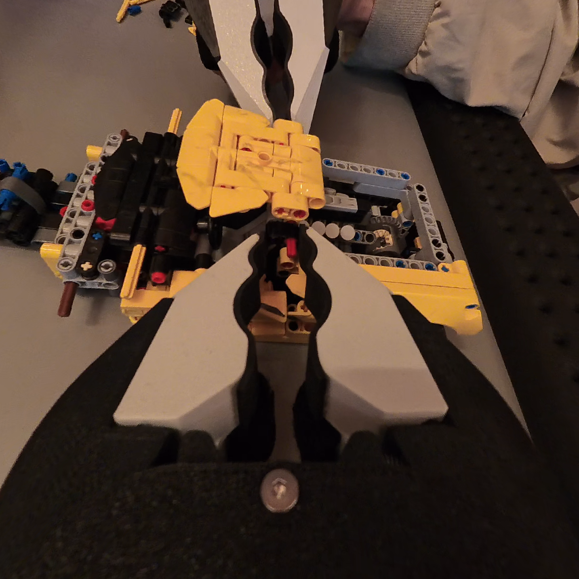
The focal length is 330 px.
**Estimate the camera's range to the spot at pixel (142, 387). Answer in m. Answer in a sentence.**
From the lens, the spot at pixel (142, 387) is about 0.071 metres away.

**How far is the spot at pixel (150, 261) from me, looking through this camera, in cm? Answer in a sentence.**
The z-distance from the camera to the spot at pixel (150, 261) is 14.0 centimetres.

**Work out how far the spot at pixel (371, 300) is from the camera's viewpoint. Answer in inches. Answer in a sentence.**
Relative to the camera, the spot at pixel (371, 300) sits at a depth of 3.7 inches.

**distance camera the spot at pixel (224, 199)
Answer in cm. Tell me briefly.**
The depth of the spot at pixel (224, 199) is 12.4 centimetres.

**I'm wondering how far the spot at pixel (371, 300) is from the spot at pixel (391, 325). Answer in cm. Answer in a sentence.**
Measured in 3D, the distance from the spot at pixel (391, 325) to the spot at pixel (371, 300) is 1.0 centimetres.

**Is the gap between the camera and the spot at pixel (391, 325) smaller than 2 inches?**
no

